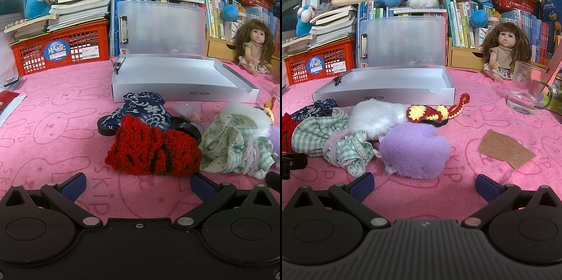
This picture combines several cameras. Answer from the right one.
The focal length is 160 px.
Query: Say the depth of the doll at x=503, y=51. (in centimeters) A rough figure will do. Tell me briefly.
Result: The camera sees the doll at x=503, y=51 at a depth of 45 cm.
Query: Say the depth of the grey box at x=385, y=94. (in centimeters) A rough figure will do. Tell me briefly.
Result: The camera sees the grey box at x=385, y=94 at a depth of 28 cm.
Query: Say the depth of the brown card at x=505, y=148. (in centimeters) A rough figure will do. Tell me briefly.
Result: The camera sees the brown card at x=505, y=148 at a depth of 19 cm.
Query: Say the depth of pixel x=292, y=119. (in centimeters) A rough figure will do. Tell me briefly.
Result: The camera sees pixel x=292, y=119 at a depth of 20 cm.
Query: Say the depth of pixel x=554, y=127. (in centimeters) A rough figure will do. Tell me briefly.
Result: The camera sees pixel x=554, y=127 at a depth of 24 cm.
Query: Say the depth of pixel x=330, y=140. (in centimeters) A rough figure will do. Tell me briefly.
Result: The camera sees pixel x=330, y=140 at a depth of 15 cm.
